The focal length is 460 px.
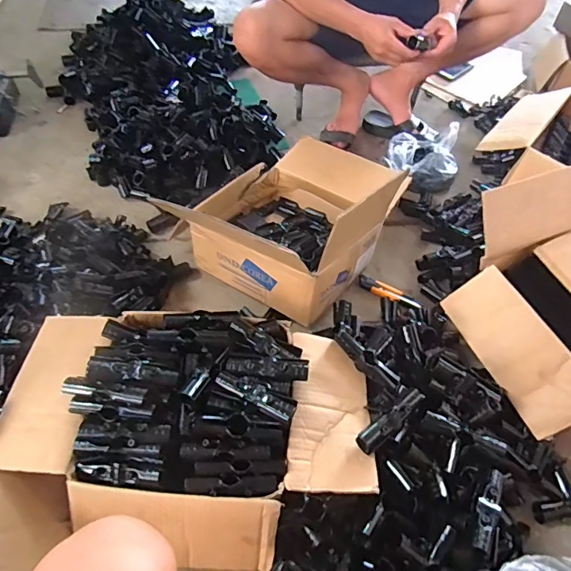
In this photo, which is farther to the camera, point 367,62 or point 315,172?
point 367,62

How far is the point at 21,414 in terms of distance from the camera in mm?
690

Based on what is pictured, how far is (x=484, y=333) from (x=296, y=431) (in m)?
0.439

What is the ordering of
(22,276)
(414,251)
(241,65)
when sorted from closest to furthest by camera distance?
(22,276) → (414,251) → (241,65)

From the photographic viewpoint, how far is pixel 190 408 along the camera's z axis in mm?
699

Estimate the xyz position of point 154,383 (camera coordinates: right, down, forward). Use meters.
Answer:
(-0.201, 0.150, 0.695)

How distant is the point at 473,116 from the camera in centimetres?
151.0

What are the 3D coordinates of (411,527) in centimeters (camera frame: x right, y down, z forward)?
(18.8, 36.1, 67.9)

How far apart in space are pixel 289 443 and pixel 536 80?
65.18 inches

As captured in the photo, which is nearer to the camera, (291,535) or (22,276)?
(291,535)

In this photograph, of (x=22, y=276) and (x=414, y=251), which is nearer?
(x=22, y=276)

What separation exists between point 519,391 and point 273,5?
0.992 metres

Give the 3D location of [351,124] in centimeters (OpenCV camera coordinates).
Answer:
(20.7, -50.4, 142.1)

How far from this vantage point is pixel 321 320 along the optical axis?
3.137 ft

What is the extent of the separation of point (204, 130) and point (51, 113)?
1.919 ft

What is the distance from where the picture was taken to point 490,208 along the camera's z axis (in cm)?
89.3

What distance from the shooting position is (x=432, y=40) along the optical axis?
1.117 metres

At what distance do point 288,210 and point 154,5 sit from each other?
880mm

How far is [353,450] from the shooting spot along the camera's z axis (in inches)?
27.40

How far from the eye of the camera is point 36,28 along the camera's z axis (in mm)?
1662

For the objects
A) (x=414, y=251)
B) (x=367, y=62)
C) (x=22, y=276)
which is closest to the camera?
(x=22, y=276)

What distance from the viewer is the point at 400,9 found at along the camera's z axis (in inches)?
53.50

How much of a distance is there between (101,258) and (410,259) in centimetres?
70.5
